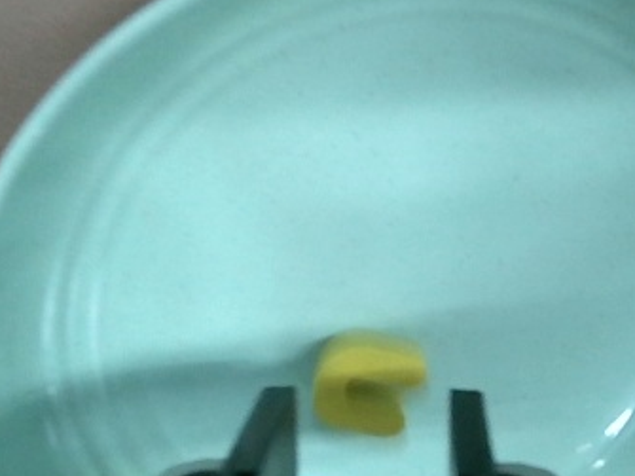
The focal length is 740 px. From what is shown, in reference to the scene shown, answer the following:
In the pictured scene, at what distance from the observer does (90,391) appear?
0.175 meters

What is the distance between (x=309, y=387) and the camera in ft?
0.598

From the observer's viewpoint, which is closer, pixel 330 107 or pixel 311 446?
pixel 330 107

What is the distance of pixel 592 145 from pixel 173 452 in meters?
0.123

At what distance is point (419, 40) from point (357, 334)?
0.233ft

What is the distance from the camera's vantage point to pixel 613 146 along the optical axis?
6.15 inches

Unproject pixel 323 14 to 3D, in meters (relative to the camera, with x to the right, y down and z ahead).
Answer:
(0.001, -0.043, 0.138)

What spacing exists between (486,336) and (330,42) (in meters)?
0.081

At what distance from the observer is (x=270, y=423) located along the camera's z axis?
14.9 cm

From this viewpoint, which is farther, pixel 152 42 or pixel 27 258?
pixel 27 258

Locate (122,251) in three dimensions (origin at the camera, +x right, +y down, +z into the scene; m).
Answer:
(-0.040, 0.002, 0.161)

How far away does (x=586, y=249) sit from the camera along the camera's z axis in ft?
0.550

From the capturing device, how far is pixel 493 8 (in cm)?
13.9

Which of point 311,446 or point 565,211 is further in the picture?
point 311,446

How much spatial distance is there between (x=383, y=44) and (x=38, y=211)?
0.073 m

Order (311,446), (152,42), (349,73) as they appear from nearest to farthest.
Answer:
(152,42) → (349,73) → (311,446)

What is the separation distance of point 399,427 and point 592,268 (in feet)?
0.197

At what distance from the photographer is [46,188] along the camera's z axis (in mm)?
142

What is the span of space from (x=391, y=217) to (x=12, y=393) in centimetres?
8.6

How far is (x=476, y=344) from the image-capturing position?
7.02 inches

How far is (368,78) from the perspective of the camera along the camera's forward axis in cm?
14.9

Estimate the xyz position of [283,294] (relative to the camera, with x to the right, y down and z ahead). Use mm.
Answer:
(-7, 13, 172)

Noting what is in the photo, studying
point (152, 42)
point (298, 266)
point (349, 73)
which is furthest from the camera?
point (298, 266)
